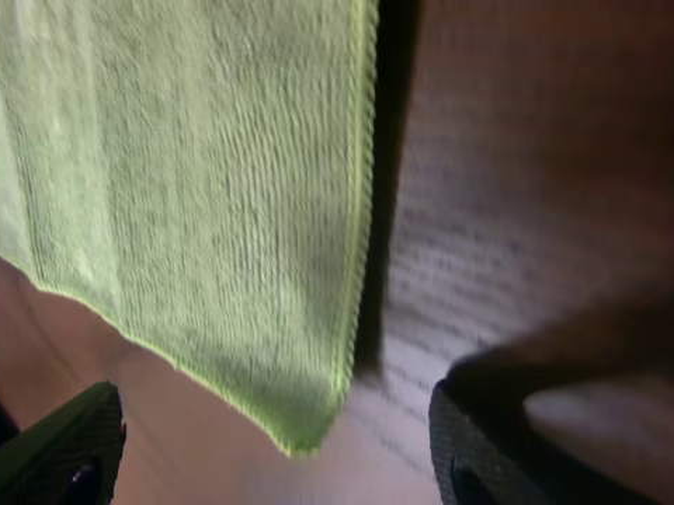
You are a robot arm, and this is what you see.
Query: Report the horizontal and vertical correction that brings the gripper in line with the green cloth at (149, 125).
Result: left: 0.036 metres, up: 0.049 metres
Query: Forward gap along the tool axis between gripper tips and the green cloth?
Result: 0.063 metres
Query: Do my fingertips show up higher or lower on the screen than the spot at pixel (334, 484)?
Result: higher
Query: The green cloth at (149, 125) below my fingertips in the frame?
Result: no
